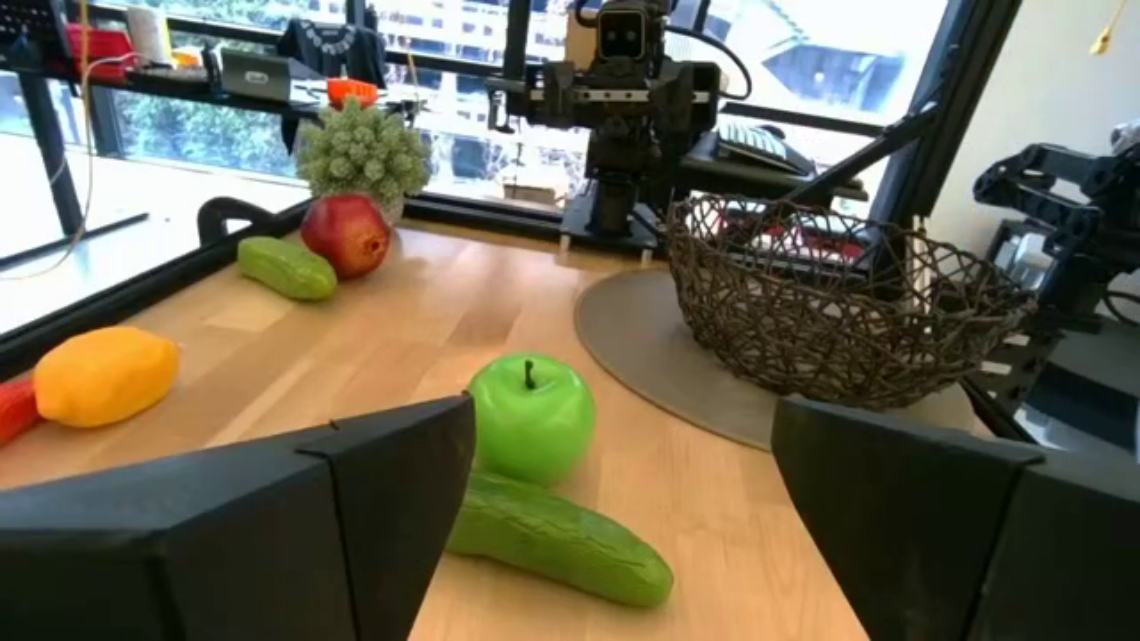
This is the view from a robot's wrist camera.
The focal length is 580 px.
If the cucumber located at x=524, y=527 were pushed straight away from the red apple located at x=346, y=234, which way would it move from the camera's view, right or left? Right
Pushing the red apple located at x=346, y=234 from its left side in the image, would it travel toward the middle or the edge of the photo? The middle
